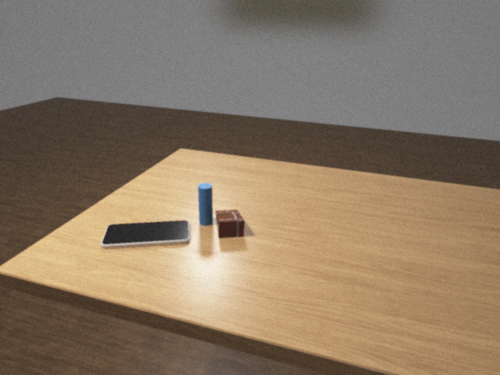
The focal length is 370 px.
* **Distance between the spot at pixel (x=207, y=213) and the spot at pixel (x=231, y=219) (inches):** 2.1in
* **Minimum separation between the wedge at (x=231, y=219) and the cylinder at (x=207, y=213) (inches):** 0.3in
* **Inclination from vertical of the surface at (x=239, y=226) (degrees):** 0°
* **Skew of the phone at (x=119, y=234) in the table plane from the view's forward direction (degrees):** 80°
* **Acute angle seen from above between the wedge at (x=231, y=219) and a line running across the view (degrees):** 82°
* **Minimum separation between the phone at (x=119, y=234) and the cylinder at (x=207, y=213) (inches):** 0.8in
